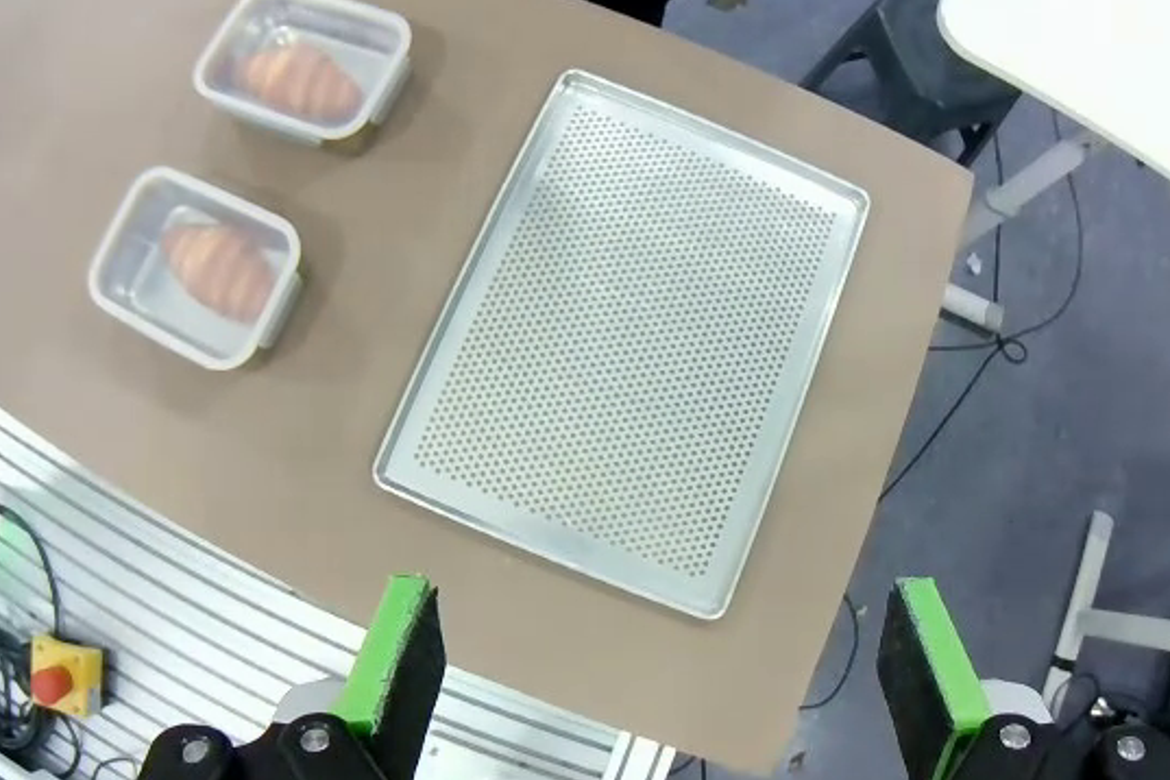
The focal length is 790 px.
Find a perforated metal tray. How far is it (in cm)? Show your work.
Location: (635, 334)
Edges: (541, 557), (722, 127)
Apparent size = sqrt((722 - 541)^2 + (557 - 127)^2) = 467 px
Physical size: about 40.7 cm
Depth = focal length * physical size / apparent size = 790 * 40.7 / 467 = 68.9 cm
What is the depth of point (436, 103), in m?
0.676
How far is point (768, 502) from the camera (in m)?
0.645
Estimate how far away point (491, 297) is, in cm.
65.0
